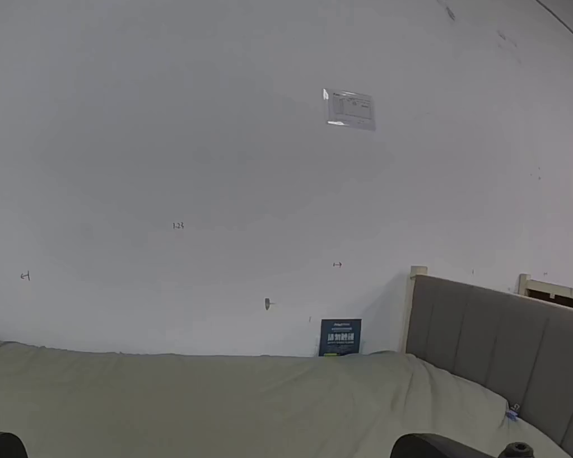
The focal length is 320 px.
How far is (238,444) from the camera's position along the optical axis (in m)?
0.532

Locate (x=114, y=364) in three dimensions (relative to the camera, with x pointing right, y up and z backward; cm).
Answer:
(-53.7, -42.5, -83.6)

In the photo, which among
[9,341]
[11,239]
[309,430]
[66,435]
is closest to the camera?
[66,435]

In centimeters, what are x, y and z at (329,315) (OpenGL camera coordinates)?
(18.1, -33.9, -124.7)

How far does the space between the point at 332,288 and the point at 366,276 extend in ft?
0.508

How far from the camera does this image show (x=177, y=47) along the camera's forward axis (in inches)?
45.80

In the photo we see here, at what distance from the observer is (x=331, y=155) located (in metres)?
1.283

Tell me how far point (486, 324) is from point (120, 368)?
112.9cm

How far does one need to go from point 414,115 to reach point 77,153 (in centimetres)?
145.2

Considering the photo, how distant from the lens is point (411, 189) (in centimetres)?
135.4

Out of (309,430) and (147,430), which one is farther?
(309,430)

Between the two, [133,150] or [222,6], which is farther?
[222,6]

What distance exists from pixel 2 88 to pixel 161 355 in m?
1.410

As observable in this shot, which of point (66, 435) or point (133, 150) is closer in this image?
point (66, 435)

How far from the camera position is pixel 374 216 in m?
1.309

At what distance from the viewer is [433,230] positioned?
1370 mm

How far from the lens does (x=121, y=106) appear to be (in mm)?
1101

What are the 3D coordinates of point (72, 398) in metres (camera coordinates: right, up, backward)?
(-0.523, -0.416, -0.583)

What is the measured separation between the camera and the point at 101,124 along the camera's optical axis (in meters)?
1.080

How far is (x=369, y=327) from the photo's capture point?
1285 mm

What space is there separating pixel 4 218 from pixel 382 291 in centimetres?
162.4

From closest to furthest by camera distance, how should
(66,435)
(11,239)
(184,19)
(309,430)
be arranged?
1. (66,435)
2. (309,430)
3. (11,239)
4. (184,19)

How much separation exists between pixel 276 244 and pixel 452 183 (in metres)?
0.901
